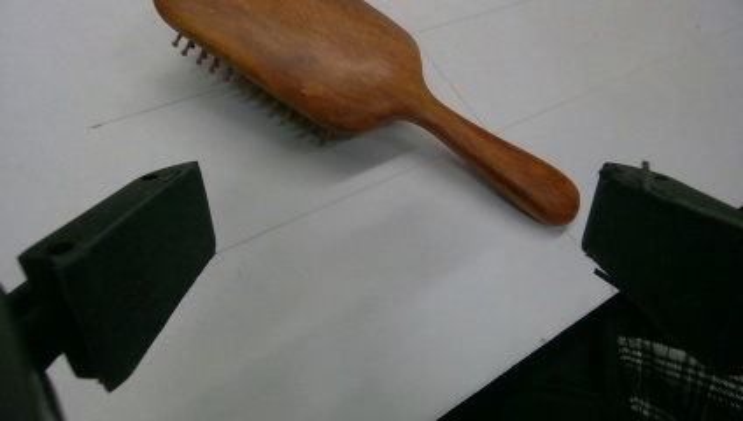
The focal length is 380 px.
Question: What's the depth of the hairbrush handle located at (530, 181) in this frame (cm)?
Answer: Close to 19.3cm.

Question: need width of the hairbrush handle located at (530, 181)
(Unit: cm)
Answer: Around 2.1cm across.

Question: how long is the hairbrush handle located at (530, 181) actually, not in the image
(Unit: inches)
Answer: Around 4.0in, longest side.

